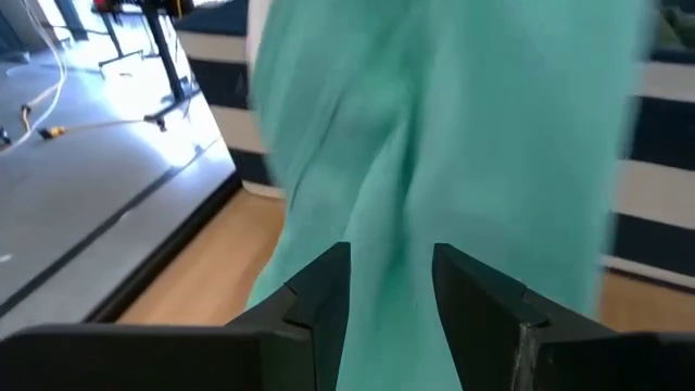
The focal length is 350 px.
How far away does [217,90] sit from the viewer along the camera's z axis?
0.431 m

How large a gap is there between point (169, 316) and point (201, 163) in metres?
2.111

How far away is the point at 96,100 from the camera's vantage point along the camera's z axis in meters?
2.976

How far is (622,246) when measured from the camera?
1.353ft

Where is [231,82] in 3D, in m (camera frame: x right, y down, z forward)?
(-0.140, -0.138, 0.414)

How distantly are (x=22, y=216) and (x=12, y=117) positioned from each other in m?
1.389

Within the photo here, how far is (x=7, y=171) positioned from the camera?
2274 mm

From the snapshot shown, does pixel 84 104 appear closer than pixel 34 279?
No

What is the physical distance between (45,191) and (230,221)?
2.311 meters

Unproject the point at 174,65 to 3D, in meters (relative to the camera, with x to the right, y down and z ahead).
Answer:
(-1.399, -1.059, 2.767)

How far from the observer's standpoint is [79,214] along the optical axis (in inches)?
76.47

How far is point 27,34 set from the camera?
347.0 cm

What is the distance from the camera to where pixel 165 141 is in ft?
8.270

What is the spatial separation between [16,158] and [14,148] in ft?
0.508

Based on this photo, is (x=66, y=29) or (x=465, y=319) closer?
(x=465, y=319)

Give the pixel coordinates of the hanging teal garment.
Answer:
(456, 130)

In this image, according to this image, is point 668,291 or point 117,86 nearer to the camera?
point 668,291

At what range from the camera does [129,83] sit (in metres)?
3.224
